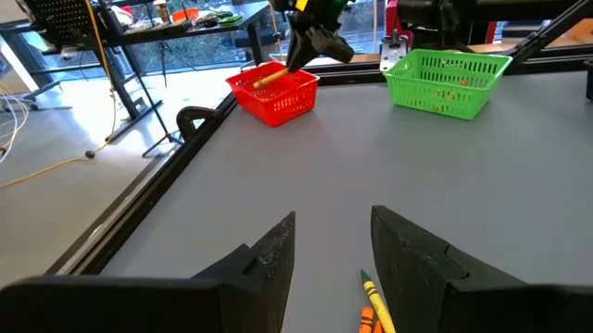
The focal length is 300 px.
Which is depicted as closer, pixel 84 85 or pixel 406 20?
pixel 406 20

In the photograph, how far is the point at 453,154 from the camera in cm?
37.6

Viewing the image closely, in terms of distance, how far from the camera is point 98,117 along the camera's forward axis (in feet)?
9.673

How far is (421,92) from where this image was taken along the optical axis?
0.449 m

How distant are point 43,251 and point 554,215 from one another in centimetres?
208.9

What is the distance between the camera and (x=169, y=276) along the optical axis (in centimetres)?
29.6

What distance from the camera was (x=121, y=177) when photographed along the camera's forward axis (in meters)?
2.017

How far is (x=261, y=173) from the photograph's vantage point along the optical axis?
0.407m

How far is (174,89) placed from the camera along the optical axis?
3.168 meters

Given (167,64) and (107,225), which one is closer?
(107,225)

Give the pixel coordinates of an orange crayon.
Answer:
(366, 321)

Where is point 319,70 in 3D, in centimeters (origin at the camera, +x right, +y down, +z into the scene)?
(4.3, -21.3, 64.6)

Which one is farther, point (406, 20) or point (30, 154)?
point (30, 154)

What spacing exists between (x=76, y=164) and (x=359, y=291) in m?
2.664

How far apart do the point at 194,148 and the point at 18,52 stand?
4.057 m

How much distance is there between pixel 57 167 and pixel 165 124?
84.3cm

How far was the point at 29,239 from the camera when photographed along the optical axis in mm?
1662

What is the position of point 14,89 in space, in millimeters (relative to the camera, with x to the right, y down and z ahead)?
(-3006, -847, 3134)
